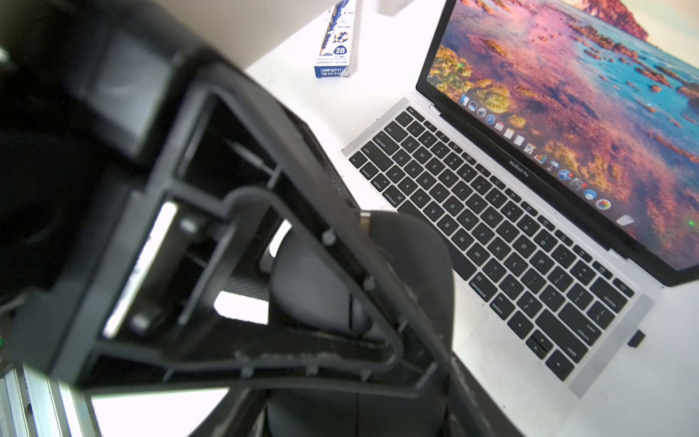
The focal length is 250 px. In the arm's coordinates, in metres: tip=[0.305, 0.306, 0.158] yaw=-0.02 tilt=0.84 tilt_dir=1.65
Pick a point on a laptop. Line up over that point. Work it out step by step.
Laptop: pixel (537, 146)
Where the gripper would land: (369, 334)
Error right in the picture ~ 0.167 m
Error up in the picture ~ 0.160 m
Picture right, in the arm's axes = (cos(yaw), sin(yaw)) = (cos(-0.02), sin(-0.02)) = (1.000, -0.020)
Picture up, in the arm's axes = (-sin(yaw), cos(yaw)) = (0.020, 1.000)
Move = error right * picture right + error up * picture up = 0.167 * (1.000, -0.020) + 0.160 * (0.020, 1.000) = (0.170, 0.157) m
Target = tip + move = (0.305, 0.306) + (0.170, 0.157) = (0.475, 0.463) m
Length of the move = sqrt(0.170**2 + 0.157**2) = 0.231 m
Lined up before moving (within 0.02 m)? 0.231 >= 0.02, so no
